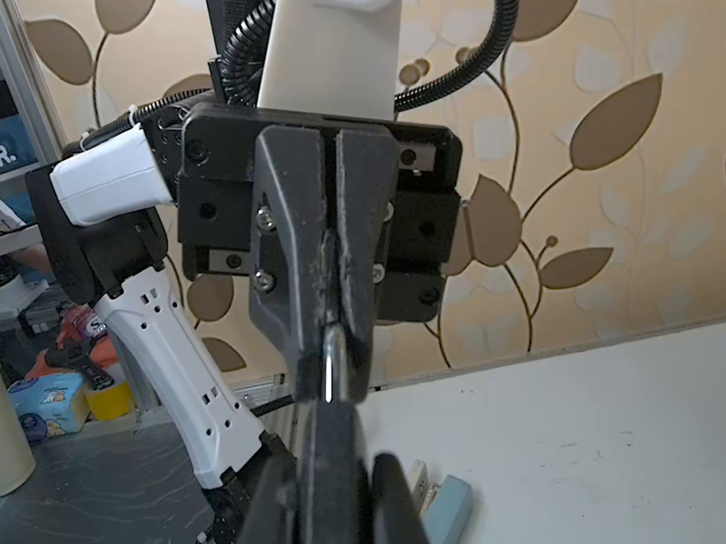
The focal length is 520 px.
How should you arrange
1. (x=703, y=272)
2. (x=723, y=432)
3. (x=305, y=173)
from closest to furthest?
(x=305, y=173)
(x=723, y=432)
(x=703, y=272)

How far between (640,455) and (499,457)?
0.150 m

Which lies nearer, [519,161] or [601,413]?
[601,413]

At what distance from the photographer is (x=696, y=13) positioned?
0.659m

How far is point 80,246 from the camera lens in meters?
0.445

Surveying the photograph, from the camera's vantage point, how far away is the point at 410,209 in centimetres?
20.3

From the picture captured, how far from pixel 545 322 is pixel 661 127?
0.315m

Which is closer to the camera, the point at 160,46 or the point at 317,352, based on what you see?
the point at 317,352

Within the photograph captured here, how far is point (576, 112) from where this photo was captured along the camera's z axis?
71.0 centimetres

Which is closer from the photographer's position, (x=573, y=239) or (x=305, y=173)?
(x=305, y=173)

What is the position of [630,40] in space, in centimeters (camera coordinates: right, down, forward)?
(35.2, -29.0, 67.2)

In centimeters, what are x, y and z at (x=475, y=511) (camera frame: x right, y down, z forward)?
(11.9, 23.4, 61.2)

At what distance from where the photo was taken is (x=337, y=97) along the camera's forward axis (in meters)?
0.182

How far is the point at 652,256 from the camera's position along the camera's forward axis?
0.809 m

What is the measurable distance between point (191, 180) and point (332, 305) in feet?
0.287

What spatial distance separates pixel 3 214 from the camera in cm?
79.9

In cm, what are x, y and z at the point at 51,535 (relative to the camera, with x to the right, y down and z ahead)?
(-39.8, 30.7, 69.4)

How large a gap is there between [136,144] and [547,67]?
0.557m

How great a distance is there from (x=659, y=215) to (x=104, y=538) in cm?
84.6

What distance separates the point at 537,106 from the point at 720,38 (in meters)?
0.244

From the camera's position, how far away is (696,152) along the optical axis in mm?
741

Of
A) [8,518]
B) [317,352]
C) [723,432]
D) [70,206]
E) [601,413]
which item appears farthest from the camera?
[8,518]

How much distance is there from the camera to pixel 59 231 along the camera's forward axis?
43.4cm
